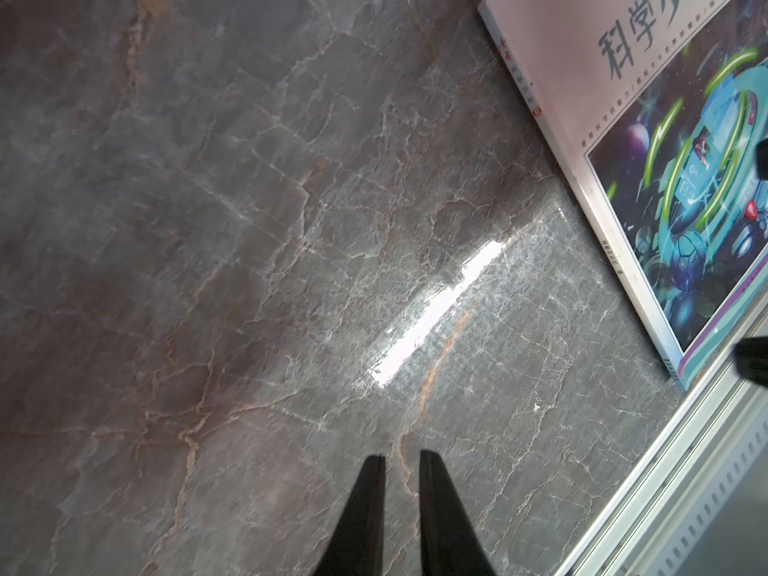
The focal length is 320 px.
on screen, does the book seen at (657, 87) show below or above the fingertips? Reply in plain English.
In the image, the book seen at (657, 87) is above the fingertips.
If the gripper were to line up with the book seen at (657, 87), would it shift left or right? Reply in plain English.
Horizontally, the book seen at (657, 87) is offset from the gripper to the right.
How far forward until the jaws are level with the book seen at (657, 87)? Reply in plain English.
The fingertips would come level with the book seen at (657, 87) after a forward move of 147 millimeters.
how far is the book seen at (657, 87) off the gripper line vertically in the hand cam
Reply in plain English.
Viewed through the wrist-mounted camera, the book seen at (657, 87) is displaced vertically from the gripper's boresight by 99 millimeters up.
